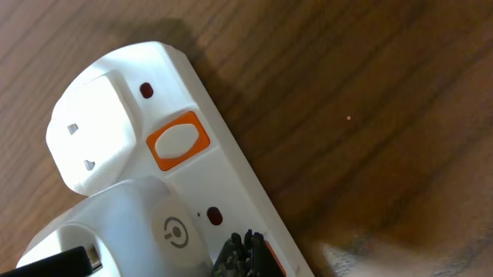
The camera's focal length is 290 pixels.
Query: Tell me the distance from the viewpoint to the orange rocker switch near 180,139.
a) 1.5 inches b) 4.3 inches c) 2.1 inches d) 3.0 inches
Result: b
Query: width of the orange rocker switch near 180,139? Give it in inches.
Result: 0.6 inches.
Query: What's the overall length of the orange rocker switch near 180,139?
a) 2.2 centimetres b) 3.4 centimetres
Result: a
